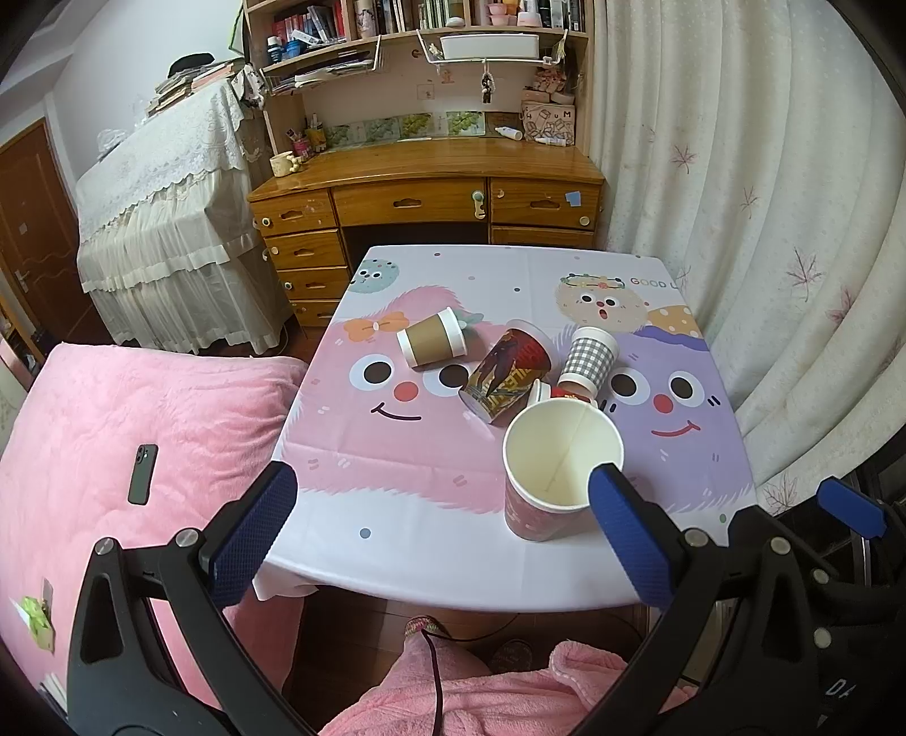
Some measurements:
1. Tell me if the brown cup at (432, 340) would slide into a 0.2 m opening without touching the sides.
Yes
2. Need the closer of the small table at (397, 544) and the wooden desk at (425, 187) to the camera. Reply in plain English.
The small table at (397, 544) and the wooden desk at (425, 187) differ in depth, and the closer of them is the small table.
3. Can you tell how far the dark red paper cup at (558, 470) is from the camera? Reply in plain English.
In camera coordinates, the dark red paper cup at (558, 470) has a depth of 30.6 cm.
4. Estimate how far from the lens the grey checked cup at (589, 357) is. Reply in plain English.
From the viewpoint of this photo, the grey checked cup at (589, 357) is 46.7 cm away.
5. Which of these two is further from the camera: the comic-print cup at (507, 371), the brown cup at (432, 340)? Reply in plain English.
Between the brown cup at (432, 340) and the comic-print cup at (507, 371), the one that lies farther from the camera is the brown cup.
